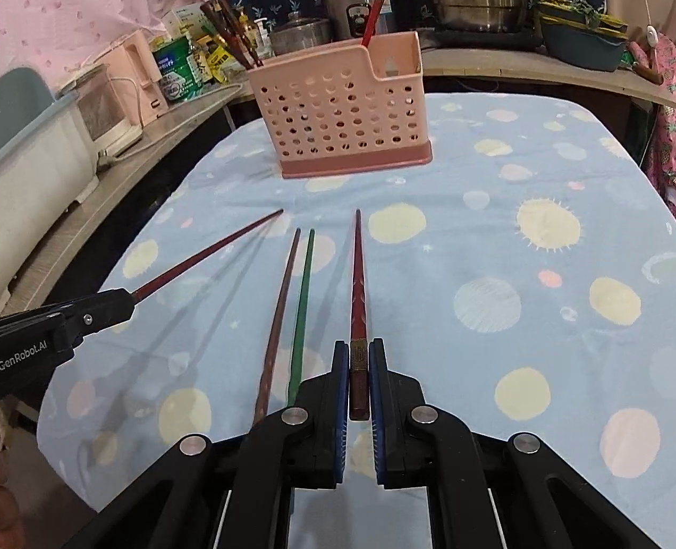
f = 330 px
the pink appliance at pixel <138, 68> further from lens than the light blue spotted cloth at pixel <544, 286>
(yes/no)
Yes
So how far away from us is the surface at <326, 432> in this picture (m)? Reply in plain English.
The distance between the lens and the surface at <326, 432> is 0.073 m.
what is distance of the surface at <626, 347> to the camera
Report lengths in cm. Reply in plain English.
Looking through the camera, the surface at <626, 347> is about 15.5 cm away.
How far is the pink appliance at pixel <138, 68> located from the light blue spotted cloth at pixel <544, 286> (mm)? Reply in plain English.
The distance of the pink appliance at pixel <138, 68> from the light blue spotted cloth at pixel <544, 286> is about 896 mm.
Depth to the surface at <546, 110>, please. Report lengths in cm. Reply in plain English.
The z-distance from the camera to the surface at <546, 110> is 39.8 cm.
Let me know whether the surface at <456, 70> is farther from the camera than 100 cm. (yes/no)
No
